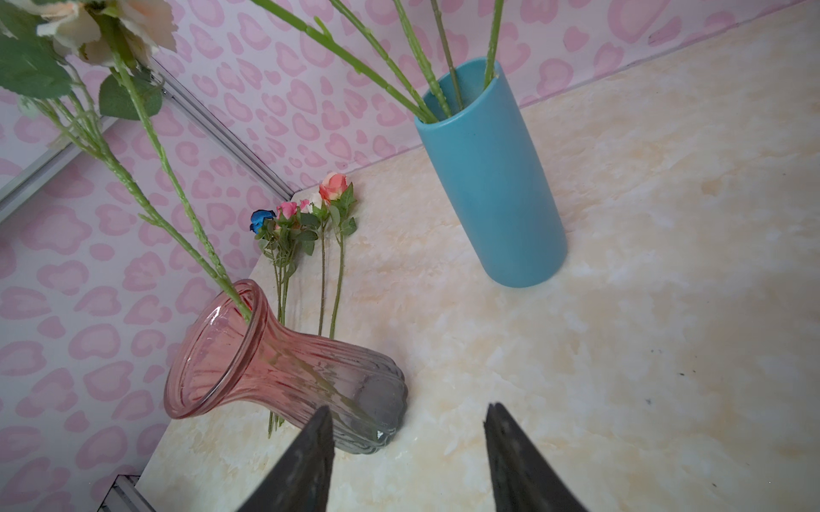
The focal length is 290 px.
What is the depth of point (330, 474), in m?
0.09
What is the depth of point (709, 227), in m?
0.27
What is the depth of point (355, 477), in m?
0.33
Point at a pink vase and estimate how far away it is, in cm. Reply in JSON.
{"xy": [284, 363], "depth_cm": 23.3}
